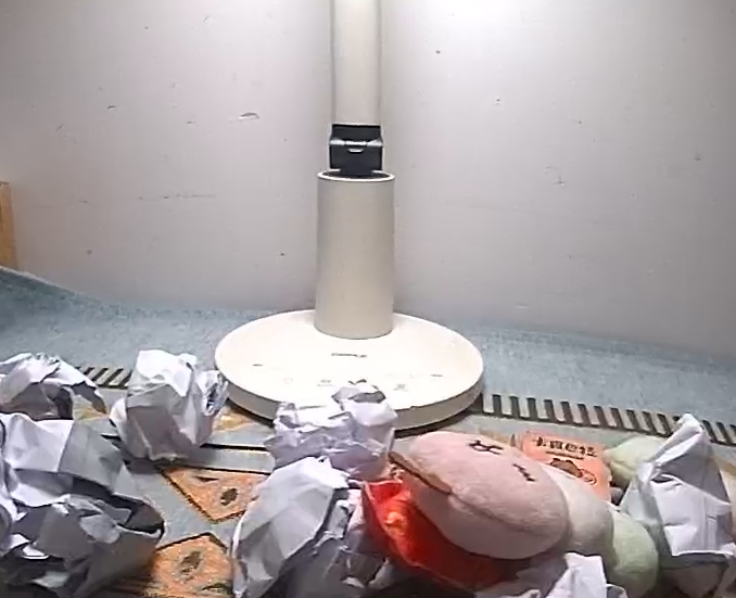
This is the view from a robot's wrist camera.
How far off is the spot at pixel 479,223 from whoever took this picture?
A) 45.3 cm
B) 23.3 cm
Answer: A
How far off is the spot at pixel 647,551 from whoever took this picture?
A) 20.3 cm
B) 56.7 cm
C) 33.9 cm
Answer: A
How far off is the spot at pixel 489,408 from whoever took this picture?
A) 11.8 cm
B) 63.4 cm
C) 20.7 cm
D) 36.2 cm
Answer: D
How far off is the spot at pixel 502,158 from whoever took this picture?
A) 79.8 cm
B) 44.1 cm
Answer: B
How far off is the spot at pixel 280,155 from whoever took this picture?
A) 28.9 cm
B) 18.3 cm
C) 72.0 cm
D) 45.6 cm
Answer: D
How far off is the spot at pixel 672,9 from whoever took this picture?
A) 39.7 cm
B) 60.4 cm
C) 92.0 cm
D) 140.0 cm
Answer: A
